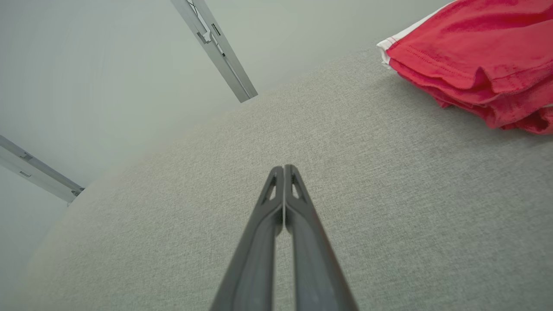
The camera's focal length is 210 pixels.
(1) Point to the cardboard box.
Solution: I can't answer that: there isn't a cardboard box in the photo.
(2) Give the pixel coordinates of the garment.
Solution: <479, 56>
